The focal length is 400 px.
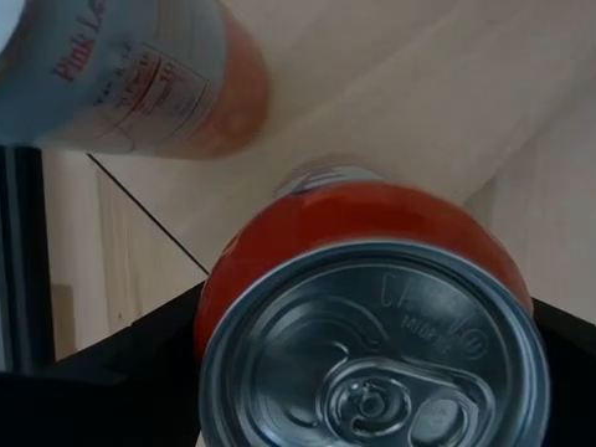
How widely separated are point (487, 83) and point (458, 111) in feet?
0.049

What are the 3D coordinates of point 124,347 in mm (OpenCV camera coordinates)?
(-28, 20, 67)

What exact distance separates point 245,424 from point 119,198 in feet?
0.699

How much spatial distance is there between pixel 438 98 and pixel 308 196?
0.118 meters

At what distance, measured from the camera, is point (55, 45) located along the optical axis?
7.9cm

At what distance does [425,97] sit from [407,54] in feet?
0.063

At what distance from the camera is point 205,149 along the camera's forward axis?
16.3cm

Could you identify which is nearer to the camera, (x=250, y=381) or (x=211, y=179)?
(x=250, y=381)

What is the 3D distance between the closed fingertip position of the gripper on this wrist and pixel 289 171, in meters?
0.084

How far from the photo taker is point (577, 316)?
7.95 inches

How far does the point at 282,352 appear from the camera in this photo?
0.061 m

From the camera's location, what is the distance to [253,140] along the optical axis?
0.180 meters

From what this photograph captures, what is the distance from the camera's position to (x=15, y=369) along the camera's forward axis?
256mm

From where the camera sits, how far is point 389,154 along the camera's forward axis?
0.555 feet

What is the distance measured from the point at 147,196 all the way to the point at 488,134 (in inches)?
6.04

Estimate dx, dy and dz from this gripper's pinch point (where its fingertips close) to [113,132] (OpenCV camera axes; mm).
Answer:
(-64, -45, 1)

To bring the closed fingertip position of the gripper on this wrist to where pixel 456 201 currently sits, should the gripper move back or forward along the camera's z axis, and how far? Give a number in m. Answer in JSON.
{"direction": "forward", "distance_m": 0.057}

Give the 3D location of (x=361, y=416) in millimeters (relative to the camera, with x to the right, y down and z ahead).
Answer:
(10, 29, 60)

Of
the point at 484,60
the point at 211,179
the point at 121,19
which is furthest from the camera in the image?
the point at 211,179

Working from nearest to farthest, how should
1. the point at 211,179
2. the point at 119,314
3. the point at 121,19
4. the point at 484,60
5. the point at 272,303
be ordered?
the point at 272,303
the point at 121,19
the point at 484,60
the point at 211,179
the point at 119,314

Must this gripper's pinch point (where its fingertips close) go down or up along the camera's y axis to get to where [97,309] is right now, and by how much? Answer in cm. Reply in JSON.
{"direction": "down", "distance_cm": 3.4}

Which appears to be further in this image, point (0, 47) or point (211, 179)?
point (211, 179)

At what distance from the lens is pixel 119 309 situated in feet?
0.831

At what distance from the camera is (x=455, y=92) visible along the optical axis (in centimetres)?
16.2

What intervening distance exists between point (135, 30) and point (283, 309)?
73 millimetres

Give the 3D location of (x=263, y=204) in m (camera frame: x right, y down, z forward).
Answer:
(-0.015, -0.009, 0.182)
